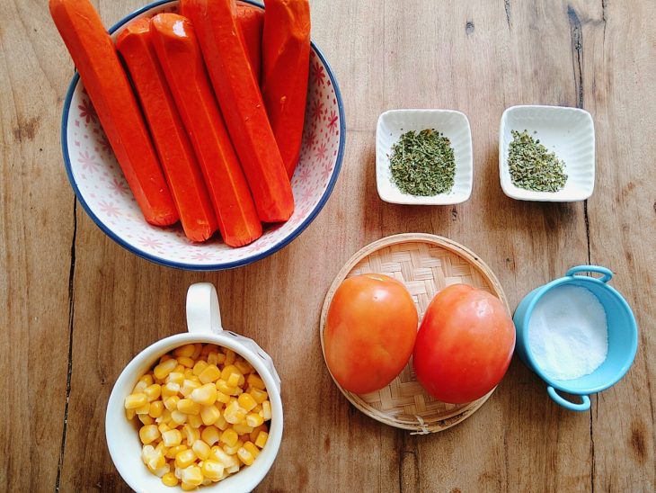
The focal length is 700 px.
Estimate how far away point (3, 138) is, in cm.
44.7
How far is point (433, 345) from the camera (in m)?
0.413
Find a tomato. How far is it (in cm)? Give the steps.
Position in the image: (463, 345)
Edge pixels: (447, 401), (478, 290)
Size in the image = sqrt((478 - 447)^2 + (401 - 290)^2) = 115 px
Real size: about 6.8 cm
Depth = focal length * real size / size in the image = 700 * 6.8 / 115 = 41.4 cm
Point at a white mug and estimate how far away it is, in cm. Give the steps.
Position in the image: (150, 356)
Edge pixels: (139, 491), (227, 331)
Size in the image = sqrt((227 - 139)^2 + (491 - 331)^2) = 183 px
Real size: about 10.0 cm
Depth = focal length * real size / size in the image = 700 * 10.0 / 183 = 38.3 cm
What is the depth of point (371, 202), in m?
0.458
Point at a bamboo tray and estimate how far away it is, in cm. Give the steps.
Position in the image: (423, 285)
Edge pixels: (409, 429), (420, 233)
Size in the image = sqrt((420 - 409)^2 + (429 - 233)^2) = 196 px
Real size: about 12.7 cm
Depth = focal length * real size / size in the image = 700 * 12.7 / 196 = 45.4 cm
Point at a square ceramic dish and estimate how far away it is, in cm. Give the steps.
Position in the image: (420, 123)
Edge pixels: (376, 137), (473, 167)
Size in the image = sqrt((473 - 376)^2 + (167 - 137)^2) = 102 px
Real size: about 6.7 cm
Depth = focal length * real size / size in the image = 700 * 6.7 / 102 = 46.0 cm
